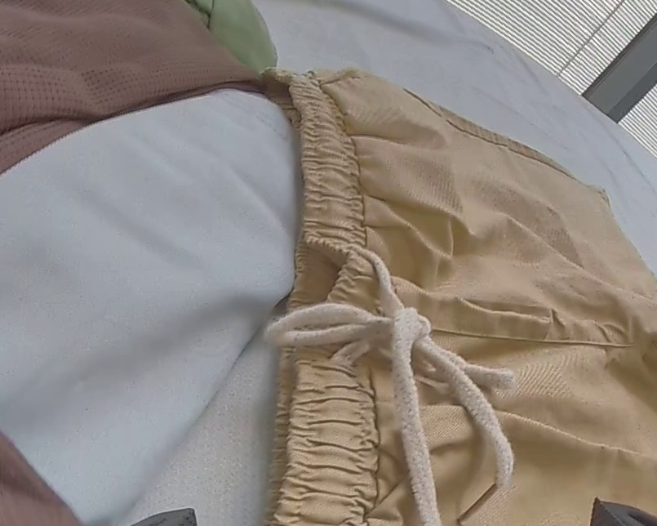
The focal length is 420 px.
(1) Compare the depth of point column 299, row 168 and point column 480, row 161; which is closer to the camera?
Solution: Point column 299, row 168 is closer.
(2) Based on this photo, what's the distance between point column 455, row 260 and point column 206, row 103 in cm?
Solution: About 14.5 cm, straight-line.
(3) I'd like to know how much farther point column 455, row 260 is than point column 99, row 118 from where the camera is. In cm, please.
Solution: Roughly 7.4 cm farther from the camera.
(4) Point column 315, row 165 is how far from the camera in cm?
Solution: Somewhere near 20.1 cm.
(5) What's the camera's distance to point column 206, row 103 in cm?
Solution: 18.3 cm.
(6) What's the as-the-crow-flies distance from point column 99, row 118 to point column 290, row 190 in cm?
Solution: Looks like 8.5 cm.
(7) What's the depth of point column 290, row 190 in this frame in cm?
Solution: 19.3 cm, roughly.
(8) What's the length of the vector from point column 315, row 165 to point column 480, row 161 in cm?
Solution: My estimate is 20.4 cm.
